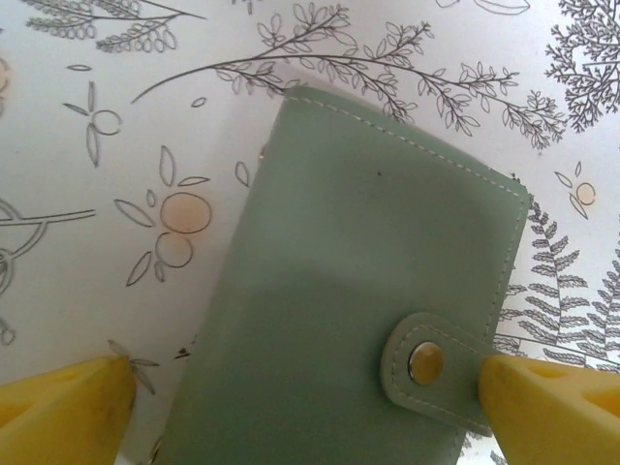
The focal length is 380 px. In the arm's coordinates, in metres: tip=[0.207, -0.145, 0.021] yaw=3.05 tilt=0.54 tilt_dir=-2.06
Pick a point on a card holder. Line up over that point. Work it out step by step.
Card holder: at (359, 291)
Where the gripper would land: (320, 371)
Gap right in the image ≈ 0.008 m
Gap up in the image ≈ 0.020 m
Image right, in the arm's axes = (cos(yaw), sin(yaw)) = (cos(3.05), sin(3.05)) = (-0.996, 0.091)
Image up, in the arm's axes = (-sin(yaw), cos(yaw)) = (-0.091, -0.996)
Move = gap right × image right + gap up × image up = 0.008 × (-0.996, 0.091) + 0.020 × (-0.091, -0.996) = (-0.010, -0.019) m
Target = tip + move = (0.207, -0.145) + (-0.010, -0.019) = (0.197, -0.164) m
Distance to move = √((-0.010)² + (-0.019)²) = 0.021 m
Lined up before the move (within 0.02 m)? 0.021 ≥ 0.02, so no
